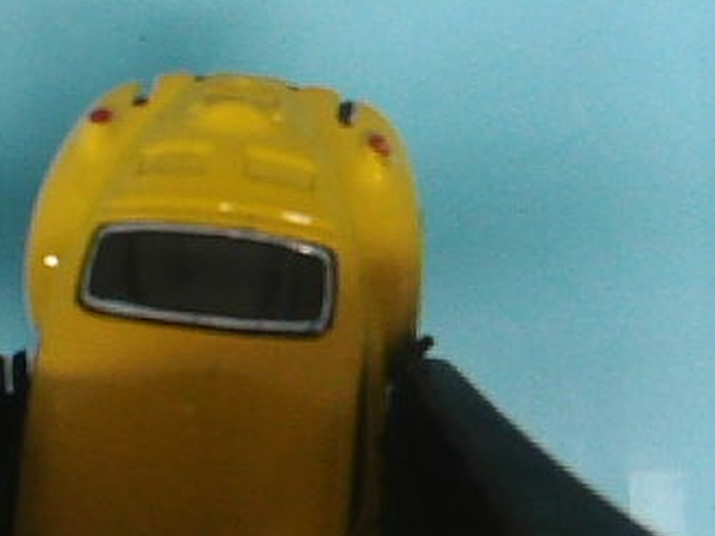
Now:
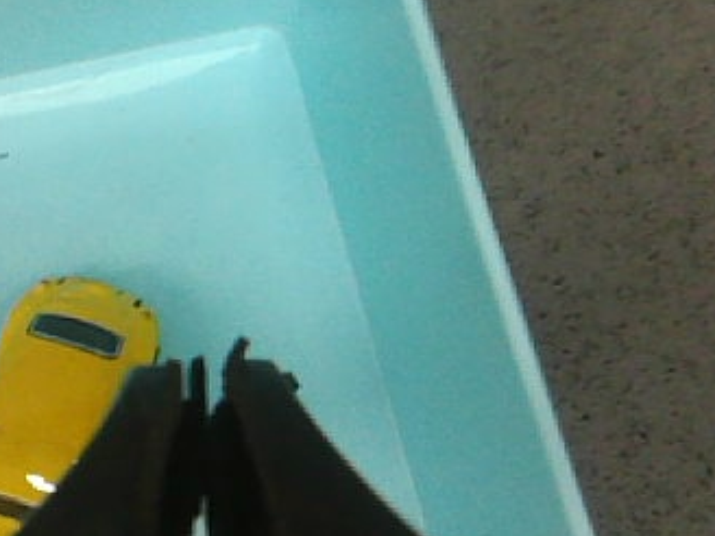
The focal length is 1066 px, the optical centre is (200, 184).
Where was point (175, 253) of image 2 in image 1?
[513, 110]
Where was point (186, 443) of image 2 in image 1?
on the gripper
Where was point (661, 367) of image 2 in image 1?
out of view
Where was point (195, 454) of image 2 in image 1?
on the gripper
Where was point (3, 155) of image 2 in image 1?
out of view
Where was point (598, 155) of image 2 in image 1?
out of view
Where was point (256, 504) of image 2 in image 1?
on the gripper
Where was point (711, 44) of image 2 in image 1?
out of view
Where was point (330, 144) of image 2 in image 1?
out of view
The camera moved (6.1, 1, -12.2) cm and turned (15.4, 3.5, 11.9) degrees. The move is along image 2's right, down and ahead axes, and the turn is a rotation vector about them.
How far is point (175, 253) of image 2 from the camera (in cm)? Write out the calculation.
Same point in image 1: (513, 110)
Lens distortion: small
With the camera's turn undone = (513, 110) rotated by (-15.4, -3.5, -11.9) degrees = (454, 340)
Parallax in x = 454 − 175 = 279 px
Pixels from centre = 454 − 200 = 254 px
Depth = (focal length × move right − pixels from centre × move ahead) / parallax = (1066 × 6.1 − 254 × (-12.2)) / 279 = (6502.6 − (-3098.8)) / 279 = 9601.4 / 279 = 34.4 cm
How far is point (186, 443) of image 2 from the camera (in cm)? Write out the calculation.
Same point in image 1: it moves with the camera, so can't triangulate
Estimated depth ≈ 11.1 cm
